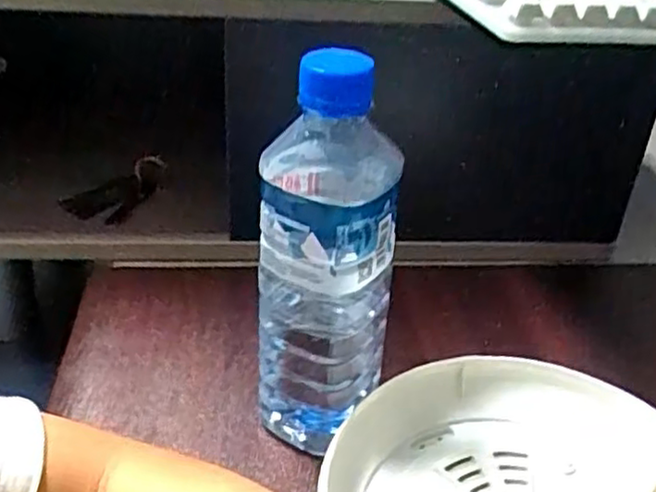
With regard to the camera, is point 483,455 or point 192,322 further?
point 192,322

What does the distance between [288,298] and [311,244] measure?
0.048m

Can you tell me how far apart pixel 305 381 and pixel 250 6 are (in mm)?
245

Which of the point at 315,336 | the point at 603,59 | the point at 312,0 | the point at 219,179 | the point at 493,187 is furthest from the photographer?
the point at 219,179

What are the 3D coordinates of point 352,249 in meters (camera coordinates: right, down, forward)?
(0.011, 0.001, 0.324)

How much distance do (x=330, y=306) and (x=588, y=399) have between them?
16.5 cm

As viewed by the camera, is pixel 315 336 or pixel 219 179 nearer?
pixel 315 336

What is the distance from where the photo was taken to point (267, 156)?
337 mm

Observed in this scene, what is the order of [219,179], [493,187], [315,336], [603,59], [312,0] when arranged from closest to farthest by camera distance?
1. [315,336]
2. [603,59]
3. [312,0]
4. [493,187]
5. [219,179]

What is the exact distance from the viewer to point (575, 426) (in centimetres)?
39.7

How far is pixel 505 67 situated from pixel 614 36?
0.195 ft

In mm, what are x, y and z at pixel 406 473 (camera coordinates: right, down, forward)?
(43, 125, 387)

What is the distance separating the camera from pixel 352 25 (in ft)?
1.587

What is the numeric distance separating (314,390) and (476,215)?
22.9 cm

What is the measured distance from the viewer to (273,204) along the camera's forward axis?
326mm

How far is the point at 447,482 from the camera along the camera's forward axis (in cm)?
37.6

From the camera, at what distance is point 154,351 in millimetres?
459

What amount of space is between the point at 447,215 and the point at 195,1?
241 mm

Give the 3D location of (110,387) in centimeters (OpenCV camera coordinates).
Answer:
(-13.4, 8.8, 43.7)

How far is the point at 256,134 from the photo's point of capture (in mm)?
551

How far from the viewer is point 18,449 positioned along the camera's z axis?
25.5cm

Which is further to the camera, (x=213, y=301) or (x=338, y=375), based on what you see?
(x=213, y=301)

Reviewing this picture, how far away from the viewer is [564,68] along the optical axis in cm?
40.8
